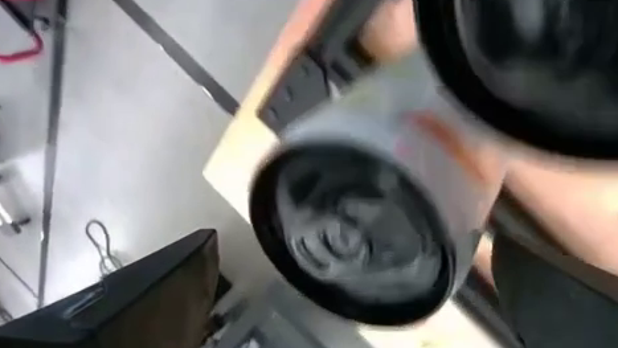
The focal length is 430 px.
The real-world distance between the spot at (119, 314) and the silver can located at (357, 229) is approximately 6.3 cm.
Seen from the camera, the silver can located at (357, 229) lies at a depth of 11.2 cm.
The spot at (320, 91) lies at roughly 24.3 cm from the camera.
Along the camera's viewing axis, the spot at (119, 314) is 6.5 cm out.
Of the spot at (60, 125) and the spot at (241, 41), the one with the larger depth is the spot at (60, 125).
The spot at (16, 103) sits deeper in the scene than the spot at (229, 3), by 101.7 cm.
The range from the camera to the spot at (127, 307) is 6.7 cm.
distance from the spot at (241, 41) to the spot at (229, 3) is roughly 11.4 cm
